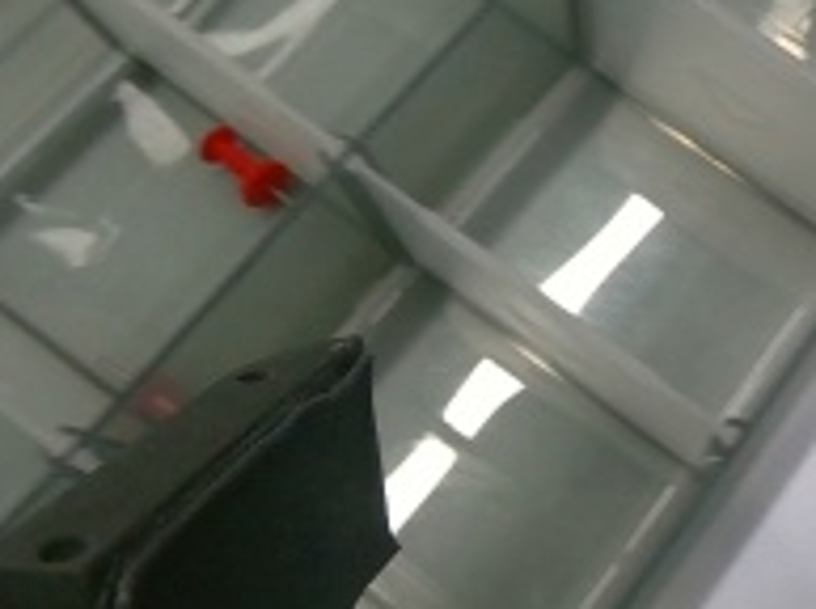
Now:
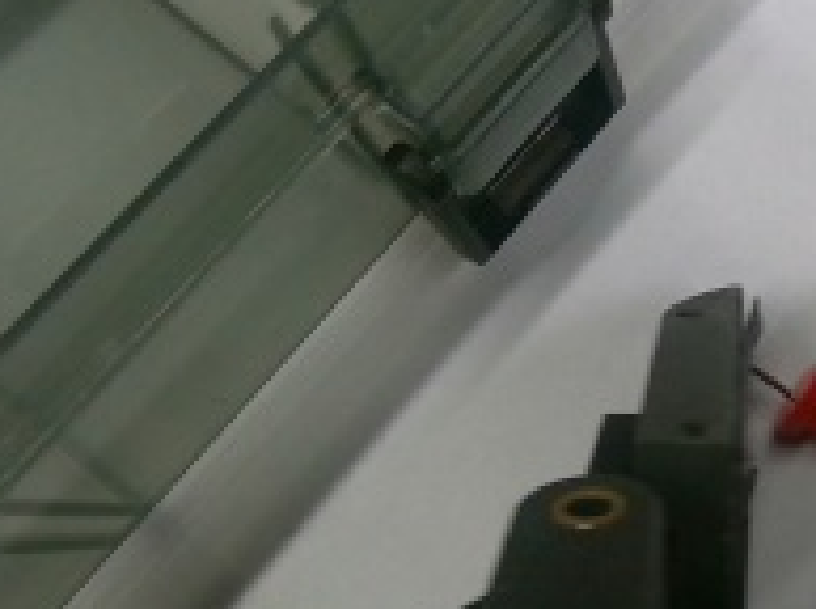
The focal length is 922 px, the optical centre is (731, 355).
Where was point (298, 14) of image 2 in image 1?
out of view
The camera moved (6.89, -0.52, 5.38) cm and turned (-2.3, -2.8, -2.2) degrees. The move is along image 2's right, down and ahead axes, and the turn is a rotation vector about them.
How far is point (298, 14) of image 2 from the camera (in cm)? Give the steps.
Same point in image 1: out of view, so can't triangulate
Depth ≈ 7.2 cm
